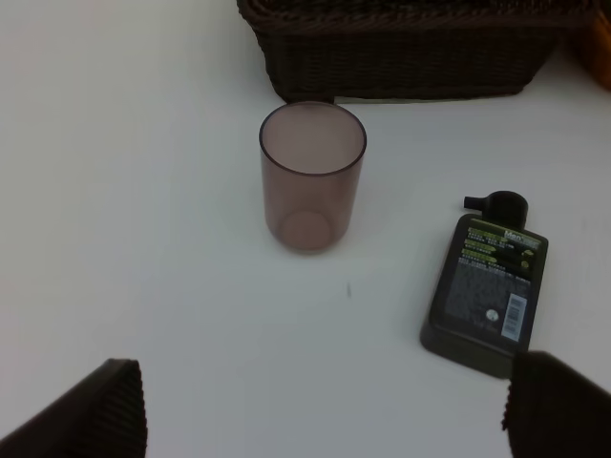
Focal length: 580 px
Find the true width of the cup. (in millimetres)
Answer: about 63 millimetres
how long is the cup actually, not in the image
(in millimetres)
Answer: about 109 millimetres
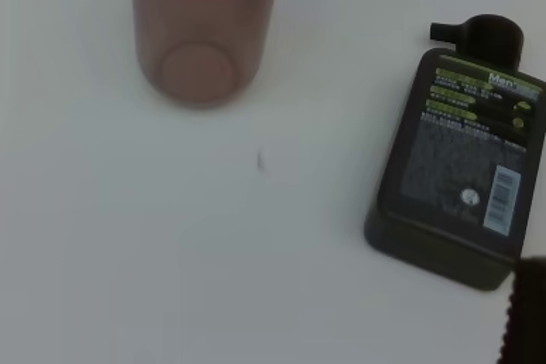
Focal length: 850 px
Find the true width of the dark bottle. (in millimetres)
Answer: about 64 millimetres
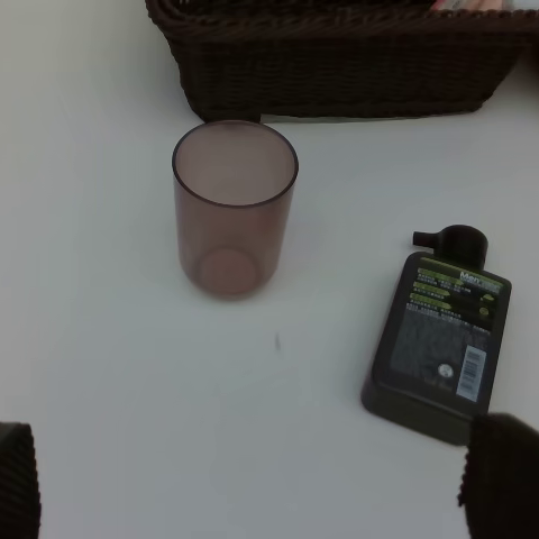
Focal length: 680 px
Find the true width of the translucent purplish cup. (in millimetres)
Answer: about 65 millimetres
